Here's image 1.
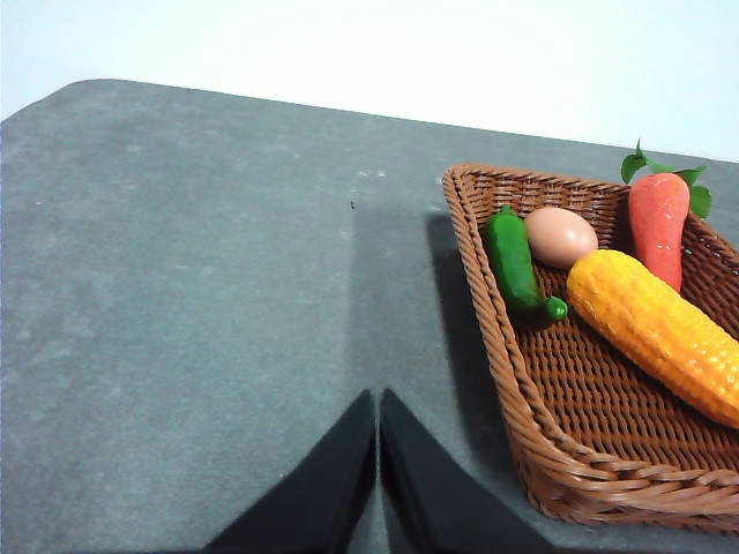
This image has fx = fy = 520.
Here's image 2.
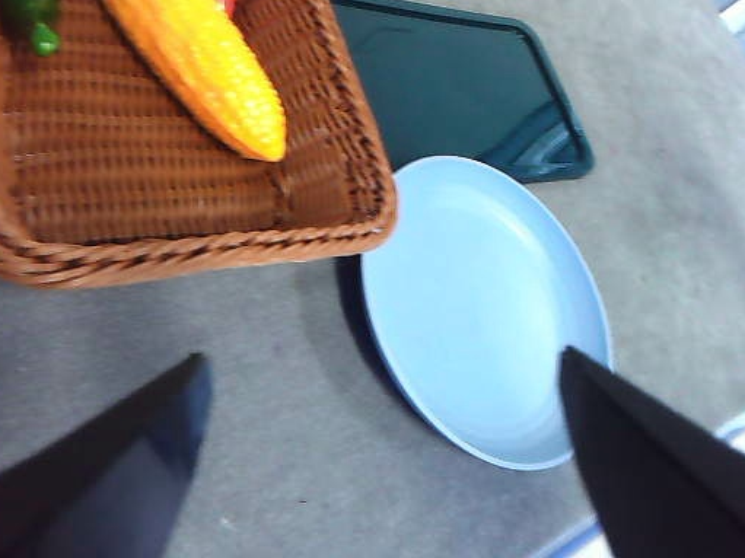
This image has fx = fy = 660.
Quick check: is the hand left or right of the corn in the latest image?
Right.

